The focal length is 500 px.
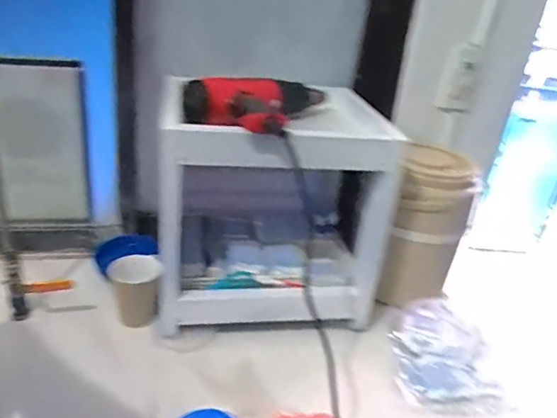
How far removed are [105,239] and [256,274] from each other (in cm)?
36.7

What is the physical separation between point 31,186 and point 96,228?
5.69 inches

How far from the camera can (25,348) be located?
0.761 metres

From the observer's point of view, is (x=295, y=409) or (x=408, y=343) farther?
(x=408, y=343)

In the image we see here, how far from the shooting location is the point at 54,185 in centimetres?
94.8

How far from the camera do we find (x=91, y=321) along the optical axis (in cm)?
84.2

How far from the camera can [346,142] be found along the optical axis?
69.3 centimetres

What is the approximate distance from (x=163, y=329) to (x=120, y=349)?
71 millimetres

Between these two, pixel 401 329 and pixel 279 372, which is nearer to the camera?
pixel 279 372

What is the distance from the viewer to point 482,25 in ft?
3.069

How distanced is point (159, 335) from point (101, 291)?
5.87 inches

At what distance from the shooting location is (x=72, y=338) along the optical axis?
0.799 metres

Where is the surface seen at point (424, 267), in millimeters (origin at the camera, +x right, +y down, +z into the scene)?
(266, 107, 916)

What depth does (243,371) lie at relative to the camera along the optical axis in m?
0.767

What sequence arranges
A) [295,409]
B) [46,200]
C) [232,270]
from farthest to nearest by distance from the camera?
[46,200], [232,270], [295,409]

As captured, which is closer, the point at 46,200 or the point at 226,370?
the point at 226,370

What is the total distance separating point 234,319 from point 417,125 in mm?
526

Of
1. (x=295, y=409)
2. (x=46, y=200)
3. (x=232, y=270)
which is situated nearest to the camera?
(x=295, y=409)

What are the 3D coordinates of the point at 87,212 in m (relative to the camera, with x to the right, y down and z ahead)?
(-0.380, 0.006, 0.997)

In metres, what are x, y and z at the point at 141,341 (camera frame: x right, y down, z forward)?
(-0.216, 0.208, 0.790)

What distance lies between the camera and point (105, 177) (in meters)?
1.004

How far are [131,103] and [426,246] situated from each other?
595 mm

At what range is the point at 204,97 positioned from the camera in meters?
0.752
